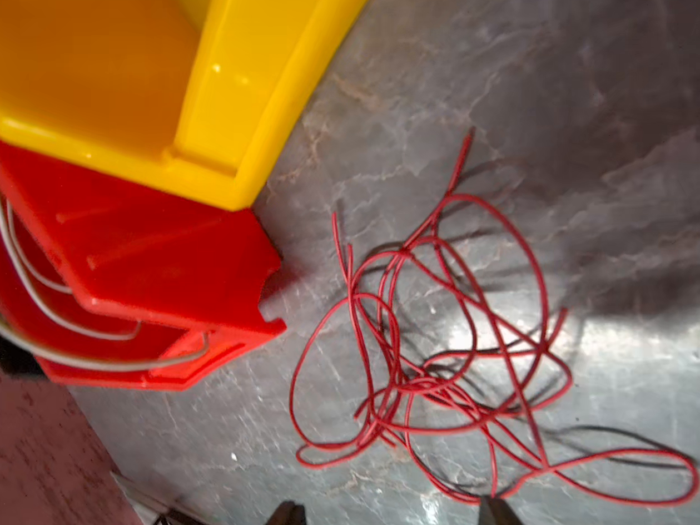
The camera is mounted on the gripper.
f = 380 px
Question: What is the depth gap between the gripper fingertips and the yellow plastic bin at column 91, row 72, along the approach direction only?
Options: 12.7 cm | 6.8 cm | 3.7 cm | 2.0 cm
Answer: 6.8 cm

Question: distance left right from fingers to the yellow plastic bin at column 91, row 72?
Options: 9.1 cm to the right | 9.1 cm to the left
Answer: 9.1 cm to the left

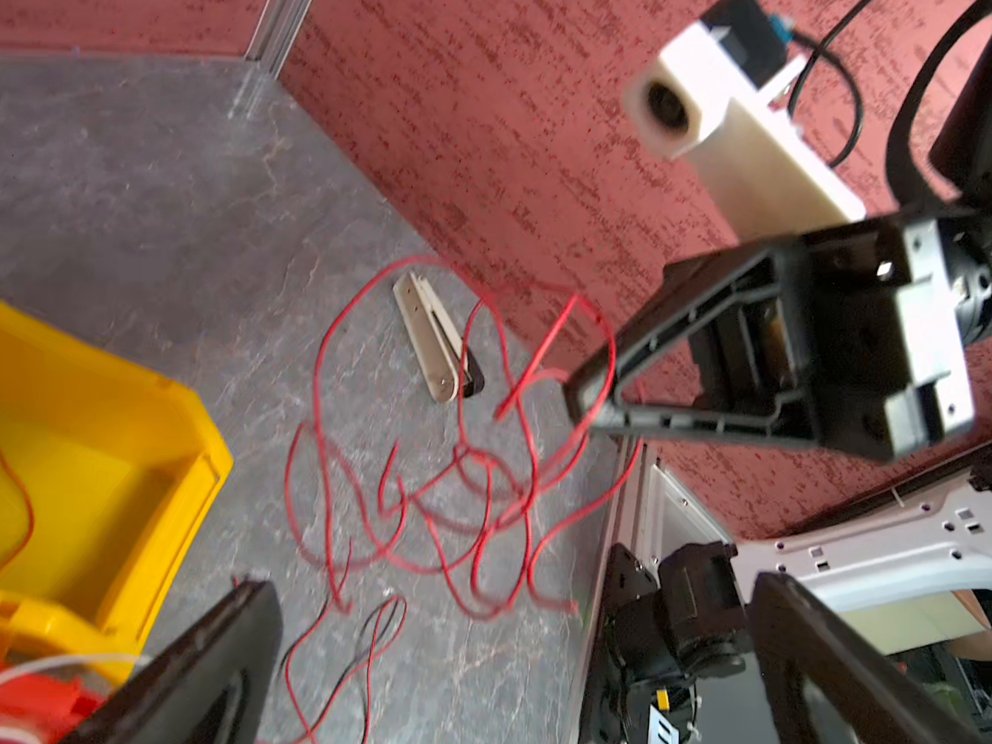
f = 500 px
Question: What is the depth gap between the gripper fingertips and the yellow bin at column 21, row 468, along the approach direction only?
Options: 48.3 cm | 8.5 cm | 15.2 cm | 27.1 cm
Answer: 15.2 cm

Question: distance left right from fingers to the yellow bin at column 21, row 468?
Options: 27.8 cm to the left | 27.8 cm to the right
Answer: 27.8 cm to the left

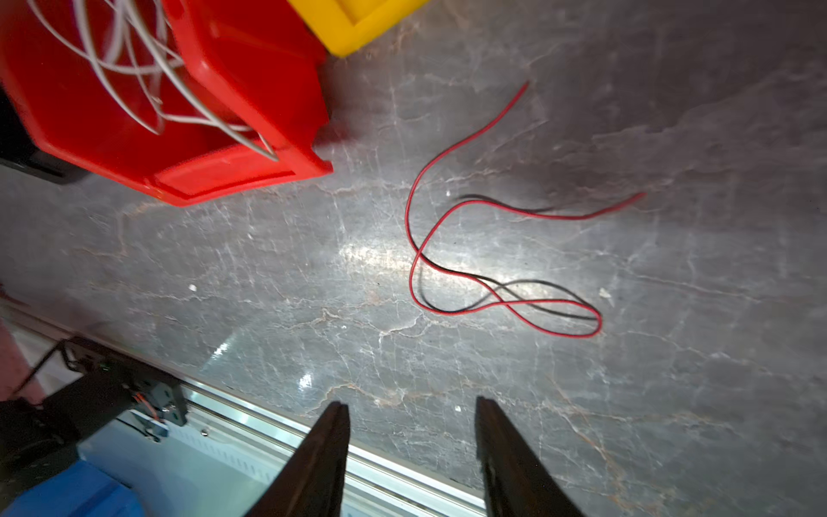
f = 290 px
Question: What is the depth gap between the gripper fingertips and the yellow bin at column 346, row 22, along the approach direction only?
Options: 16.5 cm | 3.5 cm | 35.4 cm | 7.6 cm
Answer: 7.6 cm

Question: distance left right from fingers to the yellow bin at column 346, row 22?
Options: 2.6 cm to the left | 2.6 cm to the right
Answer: 2.6 cm to the left

